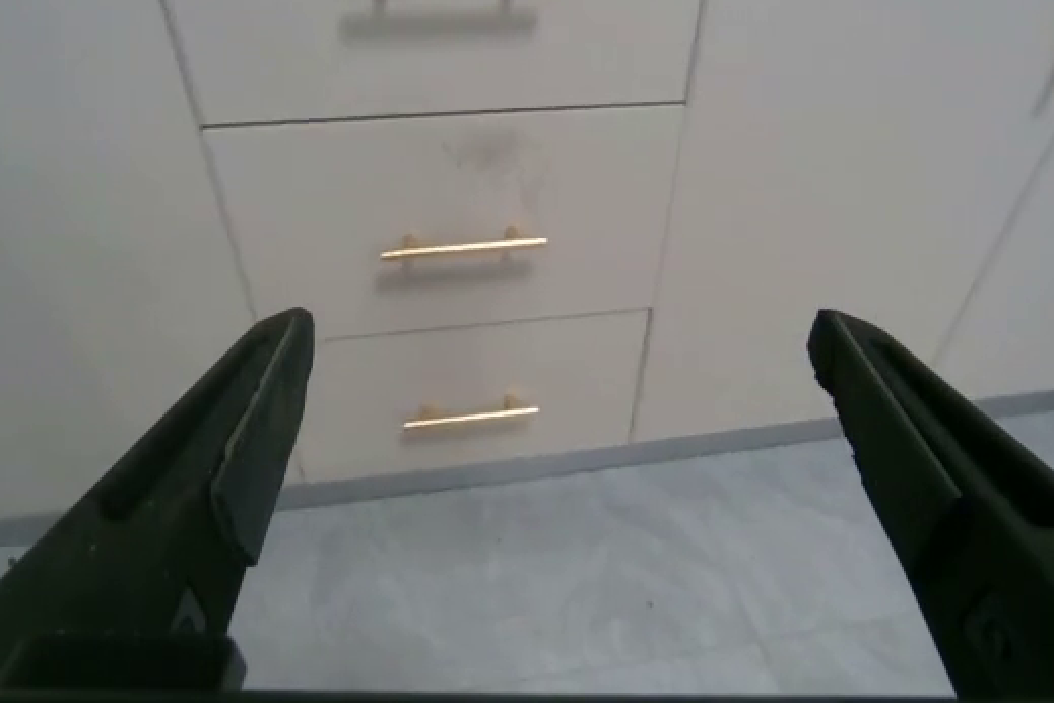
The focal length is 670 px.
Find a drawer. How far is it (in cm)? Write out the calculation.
Pixel: (319, 47)
Edges: (183, 50), (689, 50)
Size in the image = 689 − 183 = 506 px
Actual size ≈ 37.6 cm
Depth = focal length × actual size / size in the image = 670 × 37.6 / 506 = 49.8 cm
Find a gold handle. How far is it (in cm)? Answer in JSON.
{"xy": [431, 417], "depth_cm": 74.4}
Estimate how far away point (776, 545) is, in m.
0.810
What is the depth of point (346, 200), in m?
0.554
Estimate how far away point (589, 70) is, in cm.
52.3
